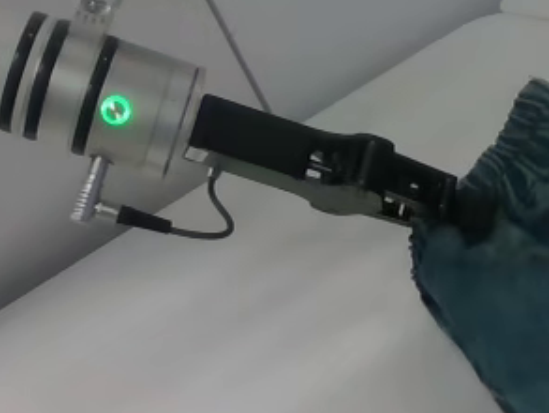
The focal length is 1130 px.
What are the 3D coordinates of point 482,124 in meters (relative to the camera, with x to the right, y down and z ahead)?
(0.135, -0.053, 0.732)

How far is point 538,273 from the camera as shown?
0.540 meters

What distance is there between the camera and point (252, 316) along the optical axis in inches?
25.95

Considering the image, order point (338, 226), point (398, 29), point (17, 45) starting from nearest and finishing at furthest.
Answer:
point (17, 45)
point (338, 226)
point (398, 29)

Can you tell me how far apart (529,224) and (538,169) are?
1.42 inches

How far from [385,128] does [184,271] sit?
0.578 feet

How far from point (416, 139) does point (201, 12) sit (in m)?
0.202

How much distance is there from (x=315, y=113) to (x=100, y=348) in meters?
0.284

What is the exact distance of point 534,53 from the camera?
79.3 centimetres

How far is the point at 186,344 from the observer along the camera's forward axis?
0.671m

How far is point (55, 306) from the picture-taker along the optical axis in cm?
81.4

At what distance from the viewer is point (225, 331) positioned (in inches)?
26.03

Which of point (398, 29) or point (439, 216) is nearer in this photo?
point (439, 216)

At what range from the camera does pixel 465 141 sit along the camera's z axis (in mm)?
723

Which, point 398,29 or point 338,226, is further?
point 398,29

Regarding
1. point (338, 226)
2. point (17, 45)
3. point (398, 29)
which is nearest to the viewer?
point (17, 45)

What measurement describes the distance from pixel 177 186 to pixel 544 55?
303mm

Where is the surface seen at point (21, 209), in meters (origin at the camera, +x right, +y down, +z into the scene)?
(-0.188, 0.002, 0.853)

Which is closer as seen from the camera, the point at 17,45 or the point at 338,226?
the point at 17,45

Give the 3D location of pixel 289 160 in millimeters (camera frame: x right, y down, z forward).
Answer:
(7, -21, 508)

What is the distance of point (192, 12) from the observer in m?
0.847

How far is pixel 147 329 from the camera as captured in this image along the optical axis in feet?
2.332

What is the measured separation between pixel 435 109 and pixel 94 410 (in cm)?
31.3
